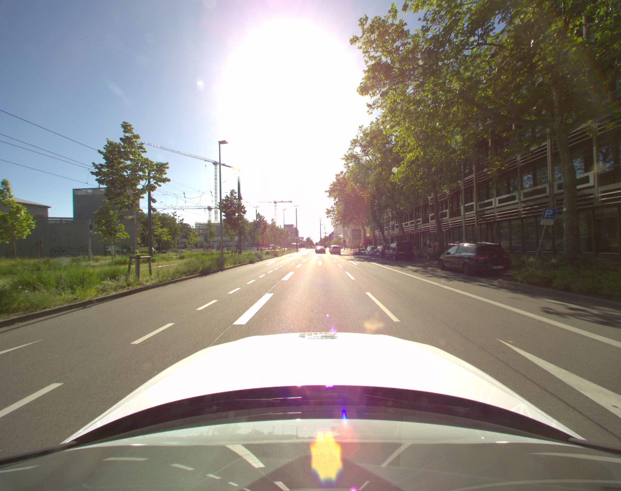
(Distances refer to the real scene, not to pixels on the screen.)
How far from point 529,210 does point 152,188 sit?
80.0 feet

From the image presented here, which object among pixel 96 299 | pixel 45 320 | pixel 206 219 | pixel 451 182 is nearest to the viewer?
pixel 45 320

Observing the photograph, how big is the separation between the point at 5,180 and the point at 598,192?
50.3 metres

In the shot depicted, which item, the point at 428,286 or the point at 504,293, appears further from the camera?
the point at 428,286

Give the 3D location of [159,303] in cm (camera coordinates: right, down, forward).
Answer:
(-409, 154, 613)

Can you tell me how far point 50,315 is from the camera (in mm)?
5023

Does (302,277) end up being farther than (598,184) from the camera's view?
No

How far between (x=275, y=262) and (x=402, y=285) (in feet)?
47.0

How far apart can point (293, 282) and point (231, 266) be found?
789cm

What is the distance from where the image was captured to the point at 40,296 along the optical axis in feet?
17.8

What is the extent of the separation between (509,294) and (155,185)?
42.1 feet

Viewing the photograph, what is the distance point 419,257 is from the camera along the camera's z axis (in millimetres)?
23635

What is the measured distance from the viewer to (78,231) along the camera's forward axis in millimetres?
37024

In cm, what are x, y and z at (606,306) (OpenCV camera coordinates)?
(707, 149, 563)

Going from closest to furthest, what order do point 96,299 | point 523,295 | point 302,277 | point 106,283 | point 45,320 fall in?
point 45,320 < point 96,299 < point 523,295 < point 106,283 < point 302,277

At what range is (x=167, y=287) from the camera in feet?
27.4

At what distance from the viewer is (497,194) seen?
22225 mm

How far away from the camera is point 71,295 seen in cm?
630

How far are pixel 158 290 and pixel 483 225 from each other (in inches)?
1165

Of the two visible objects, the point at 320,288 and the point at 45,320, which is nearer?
the point at 45,320

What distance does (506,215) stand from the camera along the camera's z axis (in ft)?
69.7

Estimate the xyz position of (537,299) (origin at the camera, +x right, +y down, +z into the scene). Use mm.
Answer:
(6064, 1497, 6337)

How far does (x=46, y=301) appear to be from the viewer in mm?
5354
